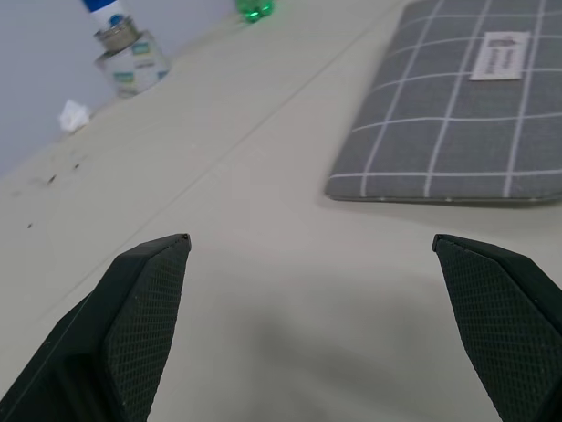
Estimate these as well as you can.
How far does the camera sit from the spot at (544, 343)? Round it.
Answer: 6 cm
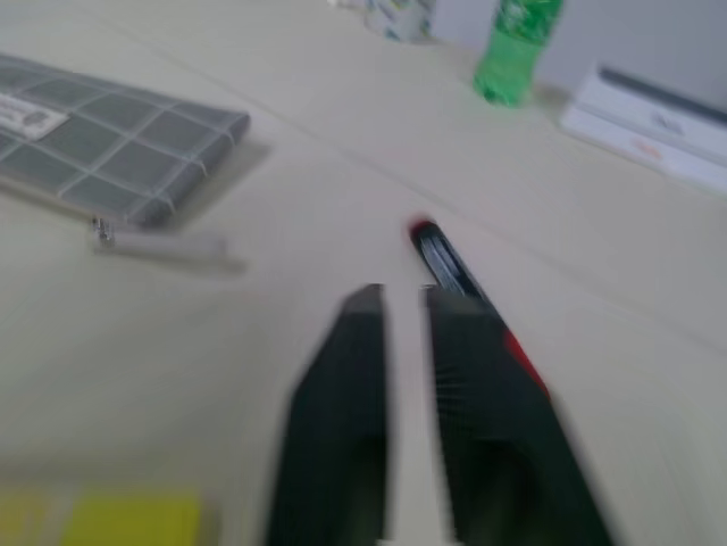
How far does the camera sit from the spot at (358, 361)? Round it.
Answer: 7 cm
